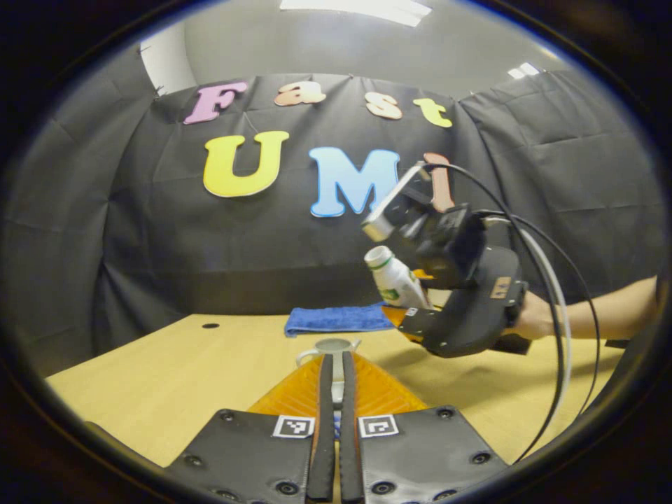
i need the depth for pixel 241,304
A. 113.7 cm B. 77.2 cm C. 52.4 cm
B.
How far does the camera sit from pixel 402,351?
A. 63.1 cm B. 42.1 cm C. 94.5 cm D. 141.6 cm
B.
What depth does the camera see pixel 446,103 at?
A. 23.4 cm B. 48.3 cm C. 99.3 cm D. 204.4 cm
C.
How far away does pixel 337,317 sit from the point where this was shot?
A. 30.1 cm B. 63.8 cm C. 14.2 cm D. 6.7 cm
B.
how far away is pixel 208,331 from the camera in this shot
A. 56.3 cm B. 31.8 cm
A.
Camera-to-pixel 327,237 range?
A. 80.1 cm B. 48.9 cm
A.
